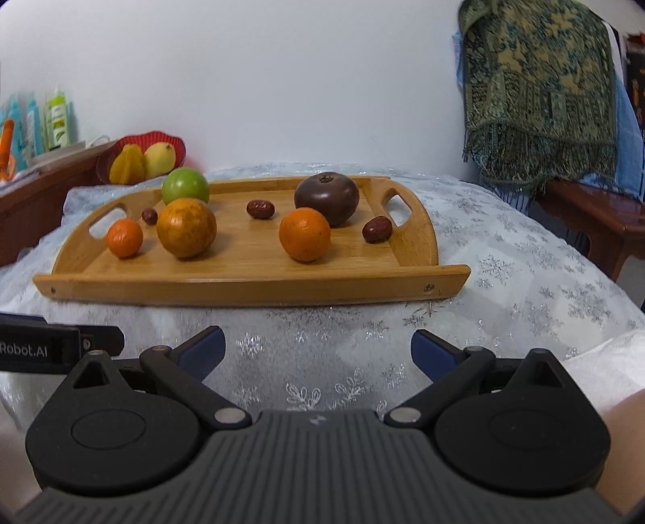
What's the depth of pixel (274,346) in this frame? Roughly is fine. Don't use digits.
eighteen centimetres
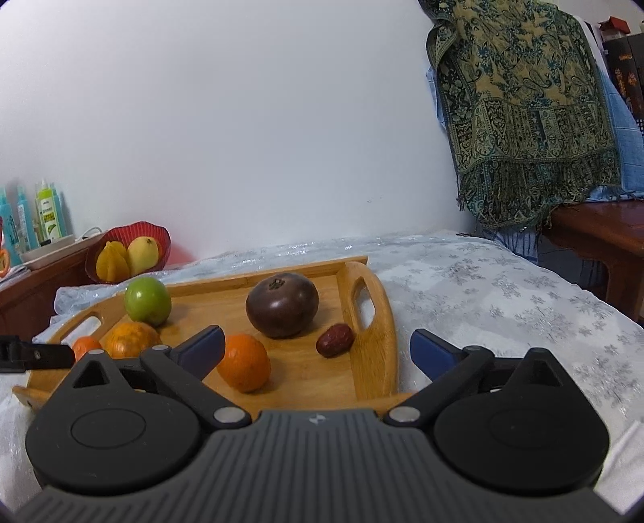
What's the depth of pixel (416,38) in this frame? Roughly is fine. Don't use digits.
fifty-eight centimetres
